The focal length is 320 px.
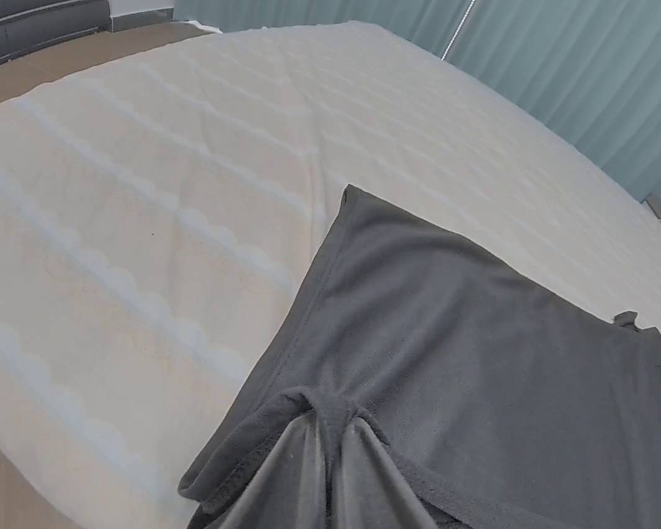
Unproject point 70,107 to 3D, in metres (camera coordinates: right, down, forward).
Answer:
(-0.278, -0.167, 0.263)

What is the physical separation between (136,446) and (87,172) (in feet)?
0.723

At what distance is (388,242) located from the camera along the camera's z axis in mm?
283

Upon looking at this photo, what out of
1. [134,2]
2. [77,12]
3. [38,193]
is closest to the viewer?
[38,193]

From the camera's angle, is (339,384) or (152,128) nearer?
(339,384)

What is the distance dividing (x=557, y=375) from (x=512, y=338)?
0.063 meters

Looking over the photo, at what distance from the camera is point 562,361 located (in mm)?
278

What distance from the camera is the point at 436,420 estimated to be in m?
0.201

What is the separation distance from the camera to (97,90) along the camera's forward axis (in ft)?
0.957

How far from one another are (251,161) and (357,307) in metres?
0.181

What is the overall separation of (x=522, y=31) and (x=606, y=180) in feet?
2.455

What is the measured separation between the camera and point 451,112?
25.01 inches

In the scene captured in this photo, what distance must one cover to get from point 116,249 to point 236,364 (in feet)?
0.384

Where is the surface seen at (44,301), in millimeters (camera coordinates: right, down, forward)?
(-178, 24, 160)

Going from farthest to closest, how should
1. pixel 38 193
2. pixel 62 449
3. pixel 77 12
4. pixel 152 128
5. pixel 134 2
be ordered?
1. pixel 134 2
2. pixel 77 12
3. pixel 152 128
4. pixel 38 193
5. pixel 62 449

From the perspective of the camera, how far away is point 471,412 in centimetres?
21.3

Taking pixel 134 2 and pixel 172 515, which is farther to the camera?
pixel 134 2

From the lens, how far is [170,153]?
0.276 m

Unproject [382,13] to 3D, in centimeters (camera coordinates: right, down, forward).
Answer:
(25.3, -121.2, 130.0)

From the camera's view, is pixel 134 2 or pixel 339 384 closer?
pixel 339 384

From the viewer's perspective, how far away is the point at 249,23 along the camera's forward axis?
159.0cm

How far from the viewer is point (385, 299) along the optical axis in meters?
0.246

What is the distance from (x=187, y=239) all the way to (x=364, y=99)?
416mm
